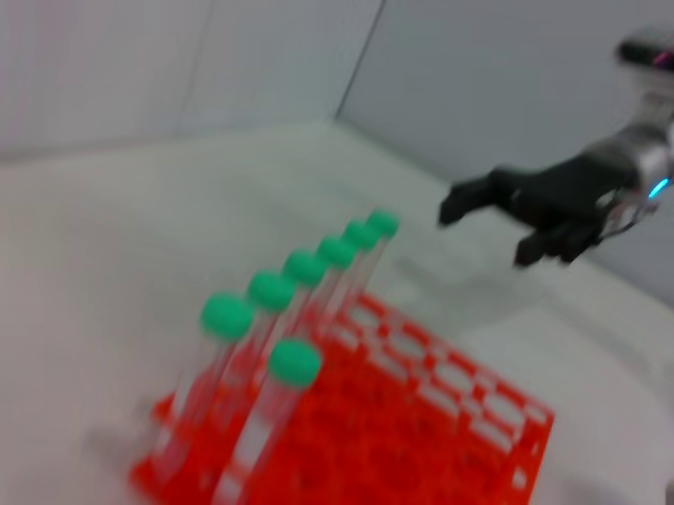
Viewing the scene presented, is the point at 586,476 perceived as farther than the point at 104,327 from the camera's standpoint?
Yes

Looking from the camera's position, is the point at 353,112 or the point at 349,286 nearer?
the point at 349,286

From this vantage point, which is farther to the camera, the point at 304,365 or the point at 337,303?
the point at 337,303

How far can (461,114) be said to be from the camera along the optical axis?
94.4cm

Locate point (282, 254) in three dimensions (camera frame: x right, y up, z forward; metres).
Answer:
(-0.042, 0.001, 0.575)

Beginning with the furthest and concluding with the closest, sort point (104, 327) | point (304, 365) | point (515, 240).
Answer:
1. point (515, 240)
2. point (104, 327)
3. point (304, 365)

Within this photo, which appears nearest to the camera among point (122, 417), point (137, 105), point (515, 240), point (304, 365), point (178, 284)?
point (304, 365)

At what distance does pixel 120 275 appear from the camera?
451 mm

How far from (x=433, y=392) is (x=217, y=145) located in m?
0.401

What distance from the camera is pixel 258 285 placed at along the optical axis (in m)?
0.290

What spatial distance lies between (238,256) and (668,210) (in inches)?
24.53

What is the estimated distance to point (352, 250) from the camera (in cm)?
36.0

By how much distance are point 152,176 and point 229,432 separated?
365 mm

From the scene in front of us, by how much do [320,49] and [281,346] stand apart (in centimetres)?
68.1

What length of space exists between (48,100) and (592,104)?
2.205 ft

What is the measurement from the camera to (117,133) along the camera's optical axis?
0.620 meters

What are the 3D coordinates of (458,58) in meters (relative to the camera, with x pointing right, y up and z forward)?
(0.185, 0.283, 0.924)

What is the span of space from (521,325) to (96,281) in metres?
0.415

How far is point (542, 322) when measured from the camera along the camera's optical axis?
67.6 cm

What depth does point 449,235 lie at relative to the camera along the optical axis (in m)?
0.784

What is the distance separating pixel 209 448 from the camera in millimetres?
281

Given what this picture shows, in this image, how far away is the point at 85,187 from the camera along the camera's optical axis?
53.5 centimetres

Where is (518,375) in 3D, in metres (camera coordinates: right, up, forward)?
(0.164, -0.104, 0.561)
